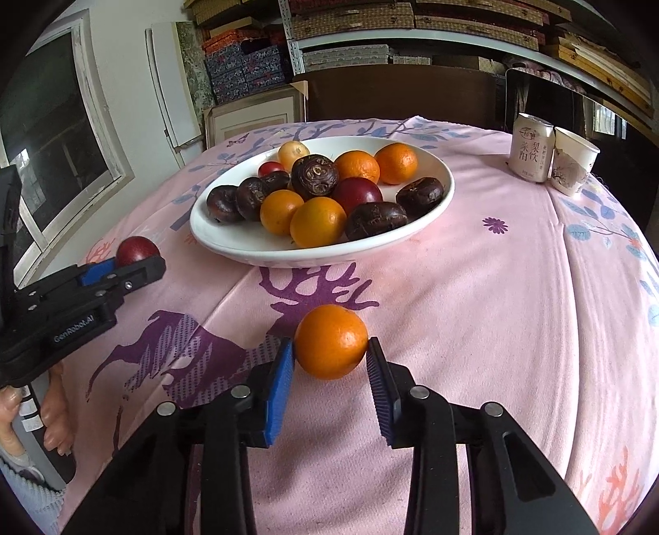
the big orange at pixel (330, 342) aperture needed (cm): 3.4
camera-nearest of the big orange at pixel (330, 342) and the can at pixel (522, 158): big orange
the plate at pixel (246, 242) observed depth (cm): 20.8
